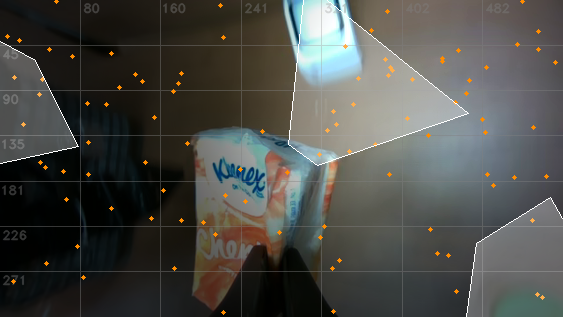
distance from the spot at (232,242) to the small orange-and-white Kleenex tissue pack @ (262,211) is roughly 2.0 cm
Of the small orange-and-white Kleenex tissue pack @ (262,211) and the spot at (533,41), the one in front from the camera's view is the small orange-and-white Kleenex tissue pack @ (262,211).
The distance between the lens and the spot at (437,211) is 36.9 cm.
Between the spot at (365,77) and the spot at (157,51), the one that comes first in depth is the spot at (365,77).
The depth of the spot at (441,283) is 35.6 cm.
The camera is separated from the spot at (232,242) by 10.0 cm.
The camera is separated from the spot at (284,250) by 8.5 cm.
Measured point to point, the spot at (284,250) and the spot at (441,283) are 36.3 cm apart.
